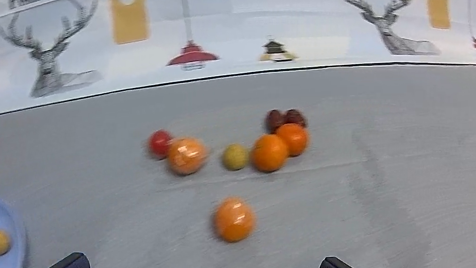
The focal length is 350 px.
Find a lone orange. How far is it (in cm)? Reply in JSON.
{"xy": [232, 219], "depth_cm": 30.1}
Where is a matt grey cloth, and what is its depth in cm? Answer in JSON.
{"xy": [374, 197], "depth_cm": 32.5}
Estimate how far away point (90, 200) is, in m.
0.360
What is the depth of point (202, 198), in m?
0.350
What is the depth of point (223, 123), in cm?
43.3
